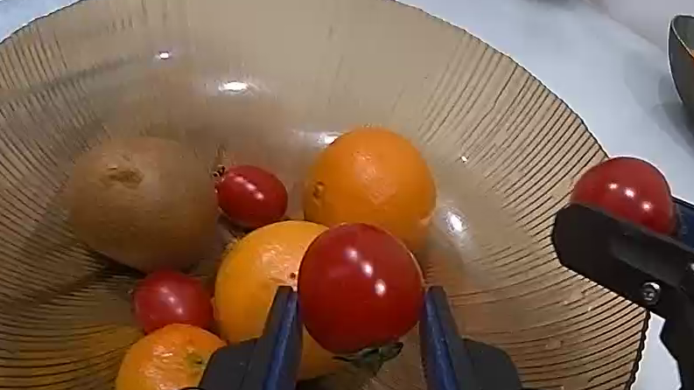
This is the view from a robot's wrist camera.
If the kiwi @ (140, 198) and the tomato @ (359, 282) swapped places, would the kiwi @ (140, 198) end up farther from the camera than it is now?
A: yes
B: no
B: no
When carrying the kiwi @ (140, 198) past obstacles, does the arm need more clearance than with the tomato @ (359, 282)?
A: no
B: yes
B: yes
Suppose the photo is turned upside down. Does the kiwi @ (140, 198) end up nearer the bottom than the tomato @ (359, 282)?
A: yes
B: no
A: yes
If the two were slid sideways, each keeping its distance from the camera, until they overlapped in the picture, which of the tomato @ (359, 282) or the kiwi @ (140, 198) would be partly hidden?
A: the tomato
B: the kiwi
B: the kiwi
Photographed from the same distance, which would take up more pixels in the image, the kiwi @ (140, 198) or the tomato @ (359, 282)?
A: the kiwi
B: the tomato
A: the kiwi
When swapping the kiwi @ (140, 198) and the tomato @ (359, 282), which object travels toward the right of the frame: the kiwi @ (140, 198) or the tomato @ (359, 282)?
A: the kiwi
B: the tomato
A: the kiwi
